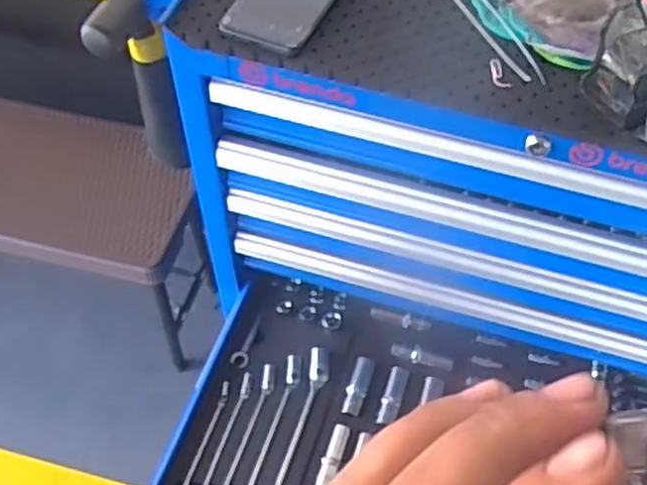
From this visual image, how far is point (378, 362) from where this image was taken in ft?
2.92

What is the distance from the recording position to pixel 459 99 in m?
0.60

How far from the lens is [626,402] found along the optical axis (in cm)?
86.0

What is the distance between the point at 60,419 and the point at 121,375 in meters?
0.16

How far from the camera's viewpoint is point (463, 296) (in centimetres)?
87.8

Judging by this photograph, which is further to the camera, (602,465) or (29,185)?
(29,185)

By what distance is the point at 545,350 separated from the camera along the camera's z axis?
89.8cm

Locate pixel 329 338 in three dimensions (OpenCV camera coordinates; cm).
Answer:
(0.9, 12.2, 90.6)

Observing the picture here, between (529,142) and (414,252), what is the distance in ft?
0.88

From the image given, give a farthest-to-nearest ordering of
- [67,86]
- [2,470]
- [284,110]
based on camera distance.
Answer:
[67,86] > [2,470] > [284,110]

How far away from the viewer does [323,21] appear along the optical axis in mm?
636

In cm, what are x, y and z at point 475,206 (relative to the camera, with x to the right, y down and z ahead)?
(15.9, -3.7, 74.4)

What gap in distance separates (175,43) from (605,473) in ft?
1.92

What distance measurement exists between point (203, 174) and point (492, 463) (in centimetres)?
65.2

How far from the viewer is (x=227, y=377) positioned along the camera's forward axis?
872mm

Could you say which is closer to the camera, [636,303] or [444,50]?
[444,50]

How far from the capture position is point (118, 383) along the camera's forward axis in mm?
1562

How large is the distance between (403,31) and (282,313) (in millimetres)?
416

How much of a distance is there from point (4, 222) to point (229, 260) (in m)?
0.81

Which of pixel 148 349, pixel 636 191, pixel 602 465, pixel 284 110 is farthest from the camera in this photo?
pixel 148 349

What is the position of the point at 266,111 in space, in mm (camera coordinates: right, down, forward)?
(-54, -125, 708)

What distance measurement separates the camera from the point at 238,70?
2.125 ft

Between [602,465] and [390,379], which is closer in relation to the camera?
[602,465]
